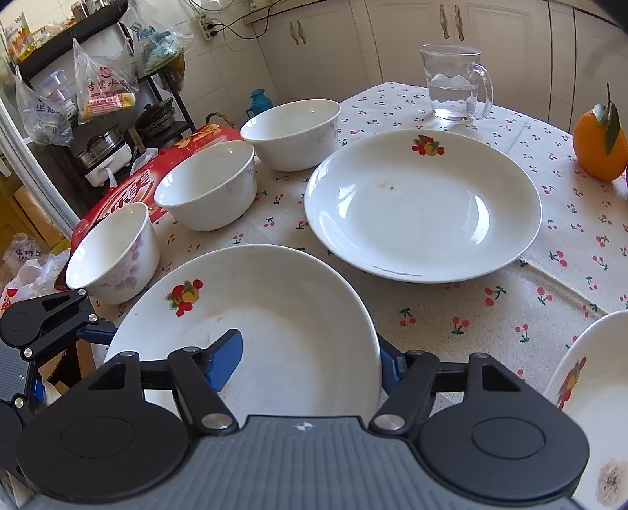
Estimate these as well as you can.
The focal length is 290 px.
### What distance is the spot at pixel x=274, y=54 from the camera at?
Maybe 138.8 centimeters.

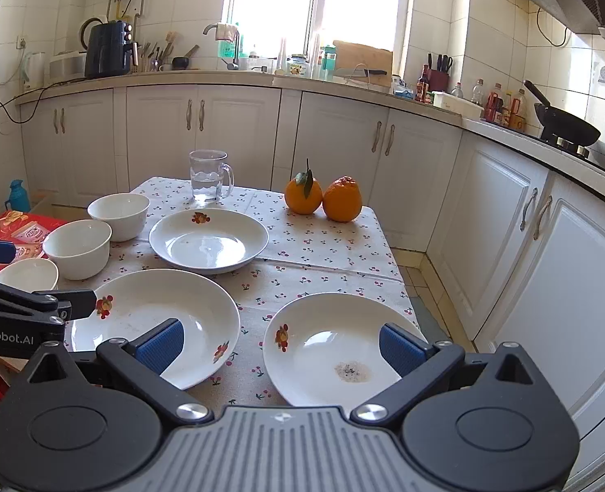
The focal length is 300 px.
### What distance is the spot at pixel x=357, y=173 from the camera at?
Maybe 133.8 centimeters.

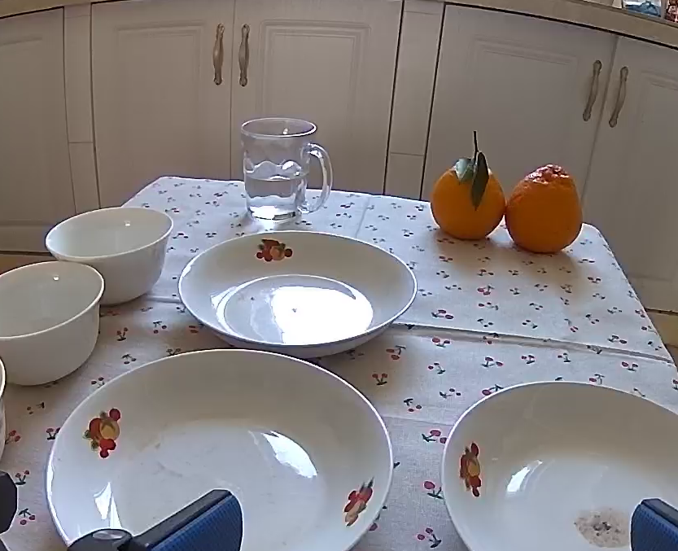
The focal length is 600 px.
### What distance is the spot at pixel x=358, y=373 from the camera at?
Maybe 41.0 centimeters.

